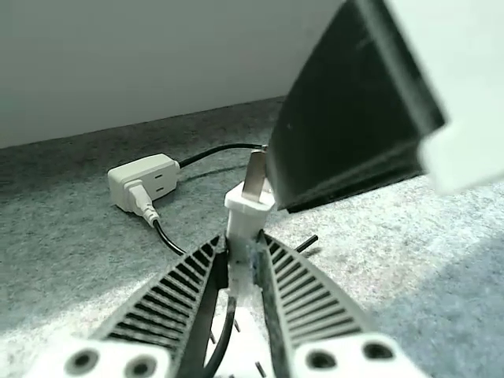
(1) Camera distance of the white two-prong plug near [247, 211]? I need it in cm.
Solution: 11.5 centimetres
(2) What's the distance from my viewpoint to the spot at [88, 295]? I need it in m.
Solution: 0.199 metres
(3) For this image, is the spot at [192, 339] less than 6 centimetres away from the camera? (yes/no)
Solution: No
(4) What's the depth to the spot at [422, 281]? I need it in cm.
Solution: 21.5 centimetres
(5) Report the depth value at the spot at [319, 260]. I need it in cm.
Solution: 22.6 centimetres
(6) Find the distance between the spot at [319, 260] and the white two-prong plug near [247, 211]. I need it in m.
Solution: 0.125 metres
